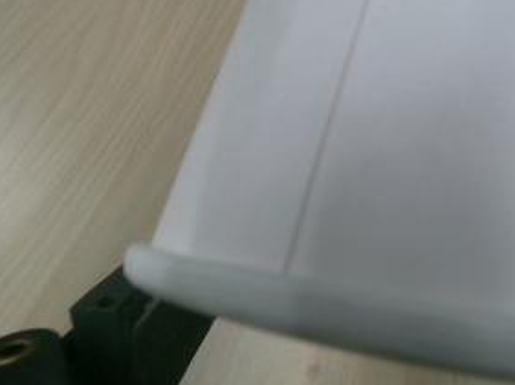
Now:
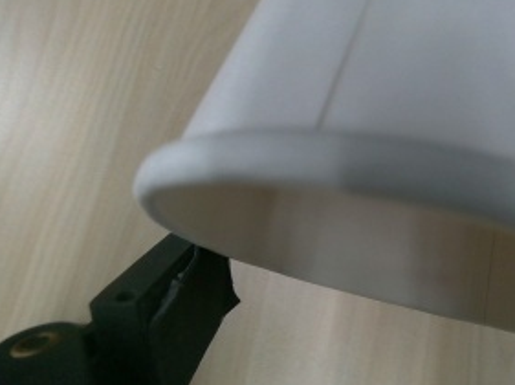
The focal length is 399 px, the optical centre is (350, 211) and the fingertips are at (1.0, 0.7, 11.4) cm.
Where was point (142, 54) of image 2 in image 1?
[138, 137]
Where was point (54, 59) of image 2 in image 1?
[49, 133]
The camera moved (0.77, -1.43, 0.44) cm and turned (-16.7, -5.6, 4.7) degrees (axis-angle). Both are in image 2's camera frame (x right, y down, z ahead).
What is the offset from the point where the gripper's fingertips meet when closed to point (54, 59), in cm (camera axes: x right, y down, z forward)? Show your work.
In image 1: (49, 133)
Lens distortion: small
Corrected for the turn = (49, 133) rotated by (16.7, 5.6, -4.7) degrees = (72, 37)
Parallax in y = 37 − 59 = -22 px
Pixels from centre = 37 − 211 = -174 px
Depth = (focal length × move down − pixels from centre × move ahead) ÷ parallax = (399 × (-1.43) − (-174) × 0.44) ÷ (-22) = (-570.57 − (-76.56)) ÷ (-22) = -494.01 ÷ (-22) = 22.5 cm
Right of the camera ≈ -16.9 cm
Down from the camera ≈ -8.7 cm
From the fingertips = (right, down, depth) − fingertips = (-16.9, -8.7, 22.5) − (1.0, 0.7, 11.4) = (-17.9, -9.4, 11.1) cm
Between the fingers? no
